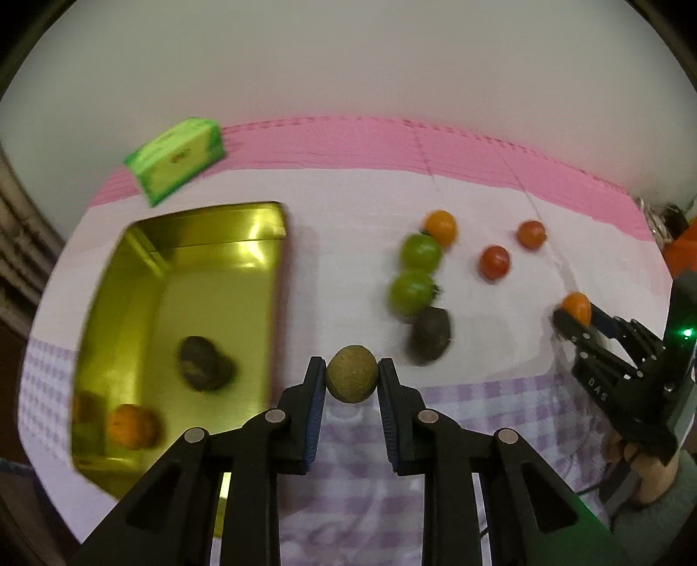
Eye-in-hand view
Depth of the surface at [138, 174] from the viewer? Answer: about 22.3cm
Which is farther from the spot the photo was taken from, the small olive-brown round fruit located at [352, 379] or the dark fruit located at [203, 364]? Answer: the dark fruit
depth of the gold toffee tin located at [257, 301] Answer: about 20.7cm
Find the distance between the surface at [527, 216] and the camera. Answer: about 27.0cm
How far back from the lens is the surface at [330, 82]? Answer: about 31.3cm
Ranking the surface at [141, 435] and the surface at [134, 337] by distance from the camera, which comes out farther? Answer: the surface at [134, 337]
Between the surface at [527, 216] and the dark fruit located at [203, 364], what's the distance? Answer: about 36.7cm
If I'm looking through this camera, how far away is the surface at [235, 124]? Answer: about 36.4cm
